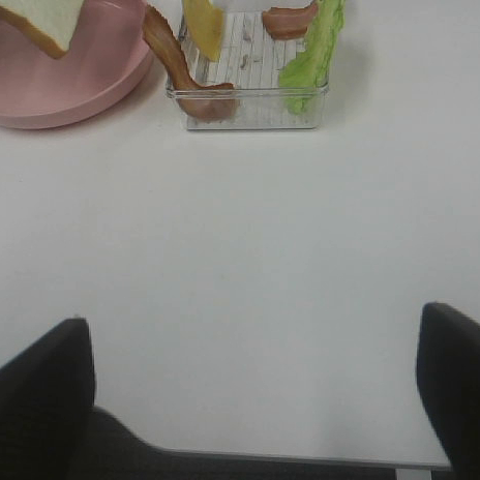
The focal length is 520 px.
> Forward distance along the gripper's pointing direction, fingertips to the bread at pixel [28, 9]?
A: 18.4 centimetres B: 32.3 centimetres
B
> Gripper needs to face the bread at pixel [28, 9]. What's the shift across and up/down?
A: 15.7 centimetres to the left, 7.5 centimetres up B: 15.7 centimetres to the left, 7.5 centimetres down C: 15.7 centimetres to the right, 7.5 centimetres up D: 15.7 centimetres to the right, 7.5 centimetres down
A
